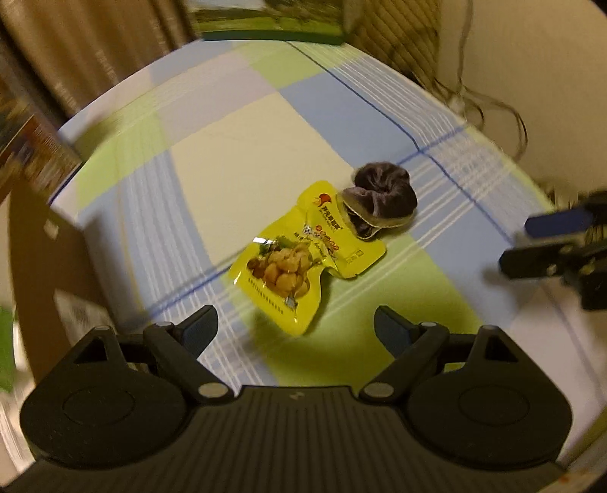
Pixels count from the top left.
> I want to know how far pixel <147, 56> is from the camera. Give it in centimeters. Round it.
101
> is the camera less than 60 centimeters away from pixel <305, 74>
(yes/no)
Yes.
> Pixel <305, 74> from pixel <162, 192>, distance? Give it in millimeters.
228
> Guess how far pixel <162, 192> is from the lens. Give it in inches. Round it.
10
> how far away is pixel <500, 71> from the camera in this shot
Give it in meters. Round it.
0.49
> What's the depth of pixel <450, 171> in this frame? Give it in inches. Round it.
9
